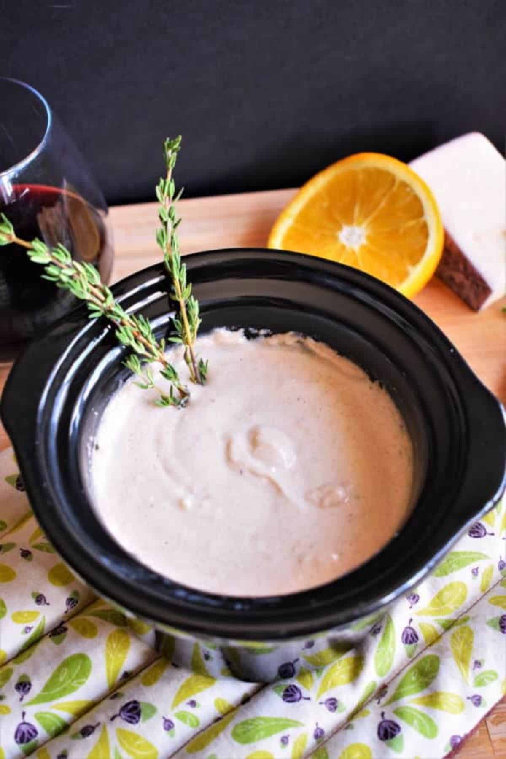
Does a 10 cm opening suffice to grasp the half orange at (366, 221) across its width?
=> Yep.
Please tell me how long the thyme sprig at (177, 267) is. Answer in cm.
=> Approximately 9 cm.
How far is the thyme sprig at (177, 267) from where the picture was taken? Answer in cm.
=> Approximately 49 cm.
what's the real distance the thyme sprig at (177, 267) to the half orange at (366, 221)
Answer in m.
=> Approximately 0.15 m.
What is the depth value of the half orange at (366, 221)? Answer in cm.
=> Approximately 61 cm.
